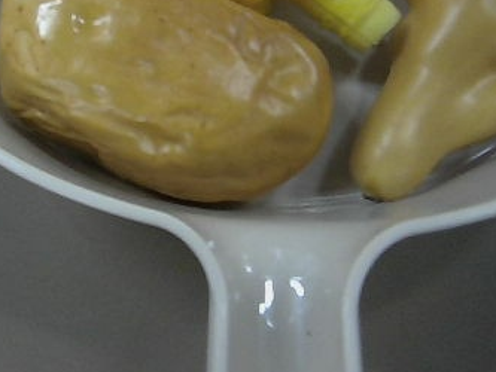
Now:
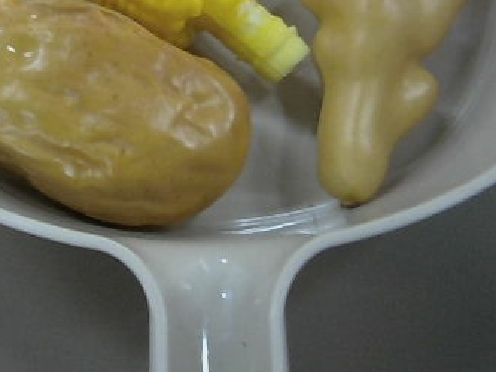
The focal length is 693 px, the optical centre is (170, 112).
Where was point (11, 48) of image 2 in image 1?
moved
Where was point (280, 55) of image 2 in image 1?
moved
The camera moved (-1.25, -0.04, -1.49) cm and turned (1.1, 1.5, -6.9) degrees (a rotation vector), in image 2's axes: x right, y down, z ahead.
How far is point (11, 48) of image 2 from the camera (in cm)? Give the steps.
In image 1: it moved, so can't triangulate
Depth by eye ≈ 18.2 cm
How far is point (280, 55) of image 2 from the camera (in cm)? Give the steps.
In image 1: it moved, so can't triangulate
Depth by eye ≈ 20.6 cm
